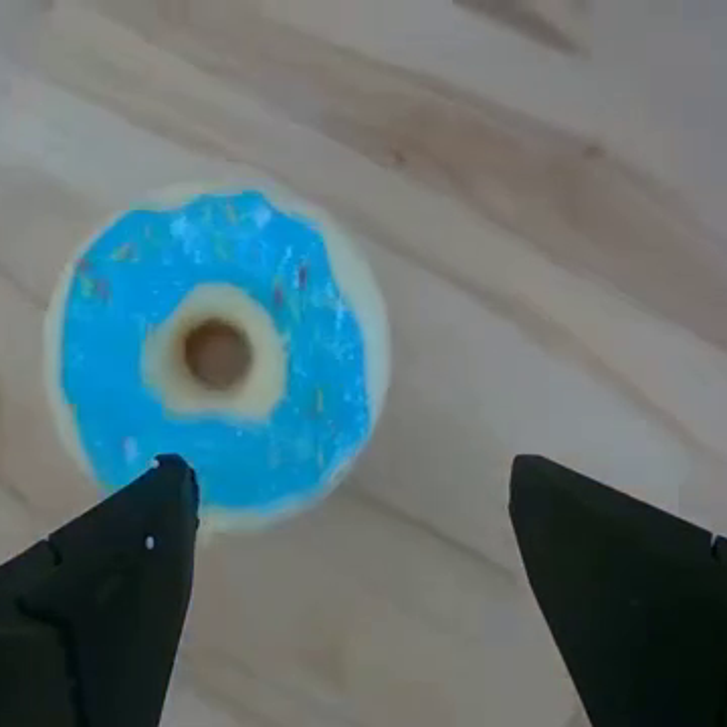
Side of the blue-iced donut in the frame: left.
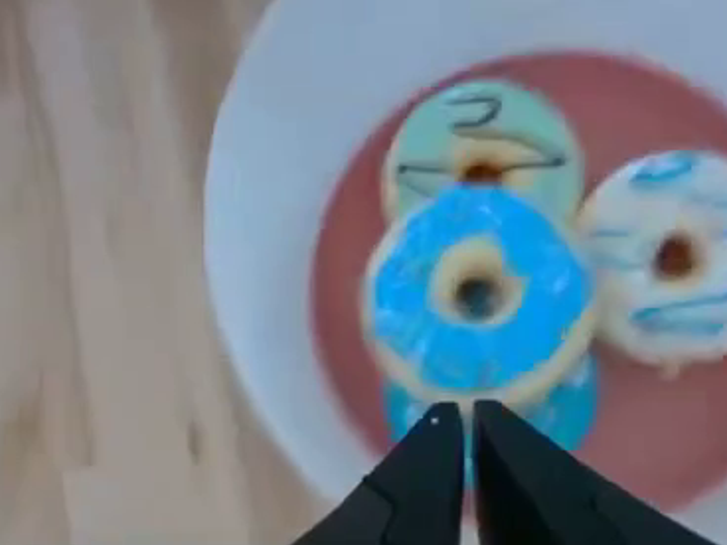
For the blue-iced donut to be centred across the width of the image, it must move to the left.
